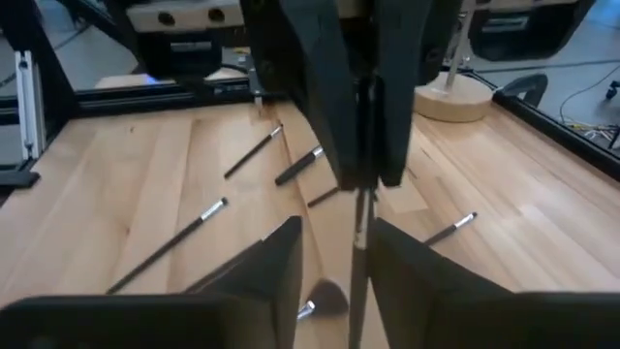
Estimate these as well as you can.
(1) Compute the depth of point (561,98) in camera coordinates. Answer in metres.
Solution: Roughly 2.506 m from the viewpoint.
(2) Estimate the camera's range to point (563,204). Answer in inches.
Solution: I'd say 13.9 in.
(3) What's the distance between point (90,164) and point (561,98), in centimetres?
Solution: I'd say 319.5 cm.
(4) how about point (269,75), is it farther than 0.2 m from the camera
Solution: no
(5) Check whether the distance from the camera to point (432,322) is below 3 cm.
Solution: no
